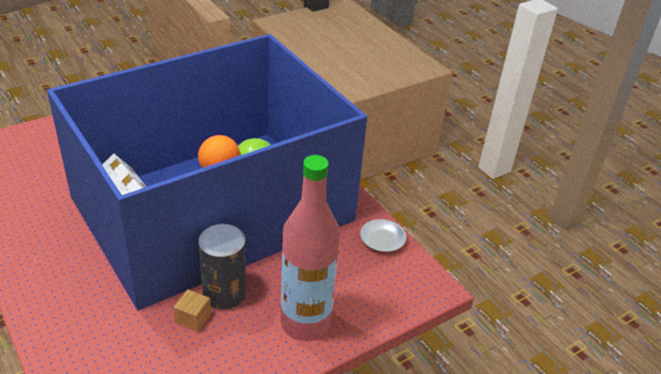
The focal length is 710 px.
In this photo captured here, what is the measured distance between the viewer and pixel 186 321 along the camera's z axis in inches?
40.66

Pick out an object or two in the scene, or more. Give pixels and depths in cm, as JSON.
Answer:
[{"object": "can", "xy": [223, 266], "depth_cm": 100.9}, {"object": "cube", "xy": [192, 310], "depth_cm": 102.1}, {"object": "bottle", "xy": [309, 258], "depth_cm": 92.9}, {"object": "bowl", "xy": [383, 235], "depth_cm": 121.5}]

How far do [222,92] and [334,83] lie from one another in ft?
3.955

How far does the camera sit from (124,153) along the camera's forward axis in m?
1.248

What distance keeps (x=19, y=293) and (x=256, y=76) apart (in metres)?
0.551

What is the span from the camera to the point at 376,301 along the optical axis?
110.7 cm

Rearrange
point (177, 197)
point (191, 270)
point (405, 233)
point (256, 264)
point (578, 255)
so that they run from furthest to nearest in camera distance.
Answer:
point (578, 255), point (405, 233), point (256, 264), point (191, 270), point (177, 197)

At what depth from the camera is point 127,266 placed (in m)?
1.015

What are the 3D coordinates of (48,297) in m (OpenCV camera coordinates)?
(-0.424, 0.166, 1.071)

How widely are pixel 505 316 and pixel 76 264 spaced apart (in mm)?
1444

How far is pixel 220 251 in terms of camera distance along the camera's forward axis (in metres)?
0.998

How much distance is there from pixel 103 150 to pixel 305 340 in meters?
0.490

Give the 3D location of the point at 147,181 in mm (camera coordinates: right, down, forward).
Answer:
(-330, -9, 1286)

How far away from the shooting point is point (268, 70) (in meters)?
1.327

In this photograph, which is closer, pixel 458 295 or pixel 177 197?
pixel 177 197

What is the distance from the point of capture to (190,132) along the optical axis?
1.306m

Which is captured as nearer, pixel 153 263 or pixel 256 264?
pixel 153 263

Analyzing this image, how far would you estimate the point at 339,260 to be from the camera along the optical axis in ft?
3.835
